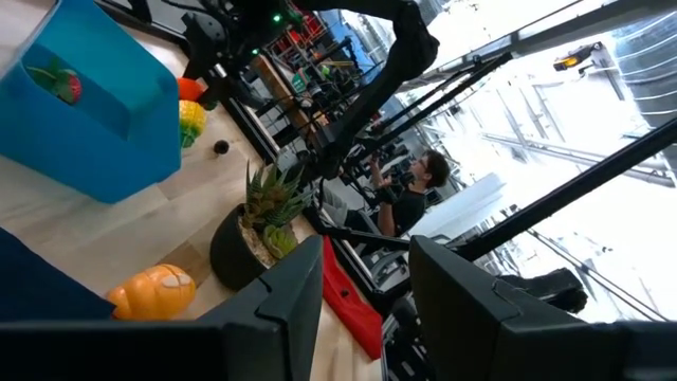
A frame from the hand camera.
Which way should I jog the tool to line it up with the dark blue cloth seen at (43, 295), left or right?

Left

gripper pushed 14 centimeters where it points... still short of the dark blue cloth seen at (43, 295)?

Nope

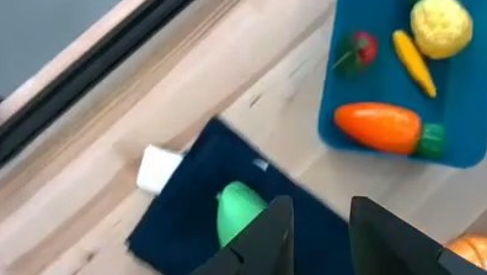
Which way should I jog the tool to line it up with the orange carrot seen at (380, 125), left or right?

Right

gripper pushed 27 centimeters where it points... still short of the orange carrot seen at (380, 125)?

Nope

